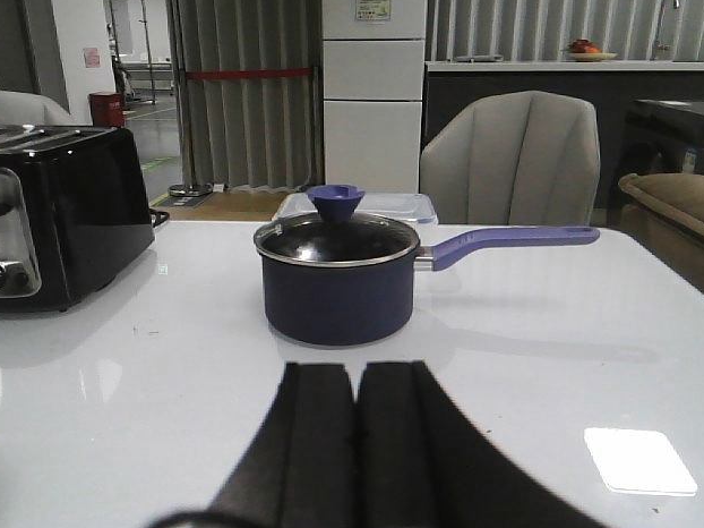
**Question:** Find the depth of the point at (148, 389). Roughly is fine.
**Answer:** The camera sees the point at (148, 389) at a depth of 48 cm.

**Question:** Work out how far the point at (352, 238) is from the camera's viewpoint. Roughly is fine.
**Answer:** The camera sees the point at (352, 238) at a depth of 57 cm.

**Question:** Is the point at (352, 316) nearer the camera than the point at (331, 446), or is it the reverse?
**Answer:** Of the point at (352, 316) and the point at (331, 446), the one in front from the camera's view is the point at (331, 446).

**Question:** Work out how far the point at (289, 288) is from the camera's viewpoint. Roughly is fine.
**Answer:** The point at (289, 288) lies at roughly 53 cm from the camera.

